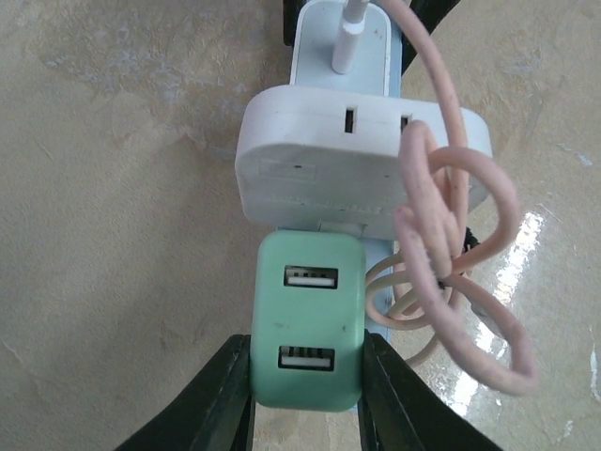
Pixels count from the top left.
Let me know the depth of the green plug near column 308, row 310. 8.4 centimeters
Let me know the depth of the white adapter near column 362, row 159. 8.2 centimeters
Let me know the depth of the counter near column 112, row 235. 15.7 centimeters
Let me know the depth of the point at column 583, row 179. 17.8 centimeters
Let me know the depth of the point at column 178, row 86. 17.5 centimeters
Let me know the depth of the point at column 214, row 69. 17.8 centimeters
Of the point at column 310, row 147 and the point at column 260, row 88, which one is farther from the camera? The point at column 260, row 88
